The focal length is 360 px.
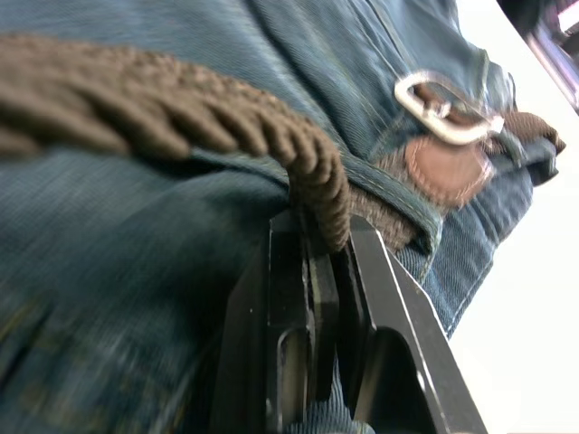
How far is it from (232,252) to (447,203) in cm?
8.5

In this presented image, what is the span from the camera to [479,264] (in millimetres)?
149

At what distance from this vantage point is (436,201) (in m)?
0.130

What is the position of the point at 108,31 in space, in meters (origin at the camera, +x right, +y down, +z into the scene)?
(-0.053, -0.054, 0.105)

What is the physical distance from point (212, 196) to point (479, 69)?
31.1cm

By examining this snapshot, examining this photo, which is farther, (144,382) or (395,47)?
(395,47)

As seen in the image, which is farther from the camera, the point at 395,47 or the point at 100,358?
the point at 395,47

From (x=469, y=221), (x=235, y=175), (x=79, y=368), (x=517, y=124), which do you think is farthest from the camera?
(x=517, y=124)

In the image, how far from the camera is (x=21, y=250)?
72mm

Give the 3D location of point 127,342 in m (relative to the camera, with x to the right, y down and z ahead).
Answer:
(-0.033, 0.027, 0.073)

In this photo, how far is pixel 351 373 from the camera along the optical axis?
0.206ft

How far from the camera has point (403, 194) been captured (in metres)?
0.120

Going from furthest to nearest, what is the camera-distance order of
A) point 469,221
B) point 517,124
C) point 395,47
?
point 395,47 > point 517,124 > point 469,221

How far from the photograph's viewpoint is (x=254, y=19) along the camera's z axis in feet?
0.481

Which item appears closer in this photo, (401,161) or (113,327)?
(113,327)

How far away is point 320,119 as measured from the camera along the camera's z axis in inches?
5.43

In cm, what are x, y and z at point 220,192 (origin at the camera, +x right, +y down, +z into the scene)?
(-1.8, -0.6, 9.5)

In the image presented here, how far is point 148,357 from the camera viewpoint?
2.90 inches

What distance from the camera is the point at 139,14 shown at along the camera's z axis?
0.114m

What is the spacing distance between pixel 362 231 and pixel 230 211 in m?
0.037

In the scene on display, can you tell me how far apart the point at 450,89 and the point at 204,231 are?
0.137 metres

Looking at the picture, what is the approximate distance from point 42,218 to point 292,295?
5.7cm

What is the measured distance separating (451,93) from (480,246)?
70 millimetres
